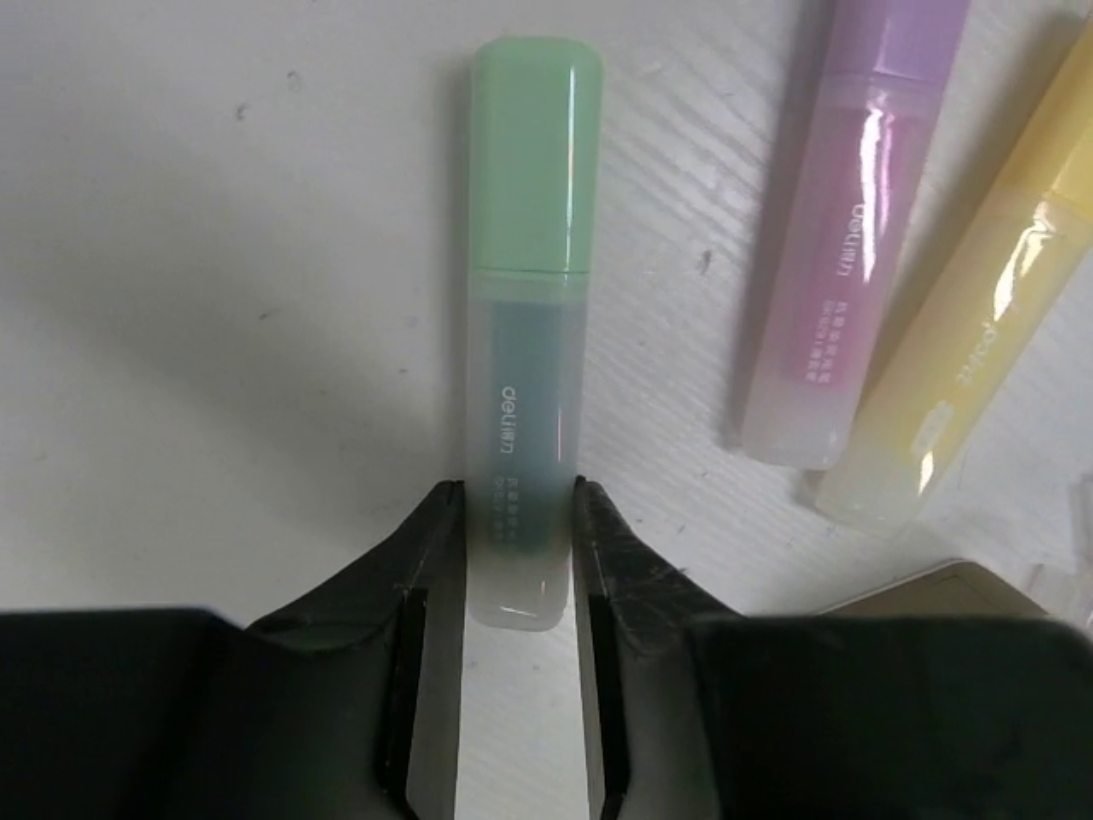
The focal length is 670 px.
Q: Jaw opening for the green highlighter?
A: 0.9 in
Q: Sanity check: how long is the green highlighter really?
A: 4.6 in
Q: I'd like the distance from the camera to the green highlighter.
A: 4.6 in
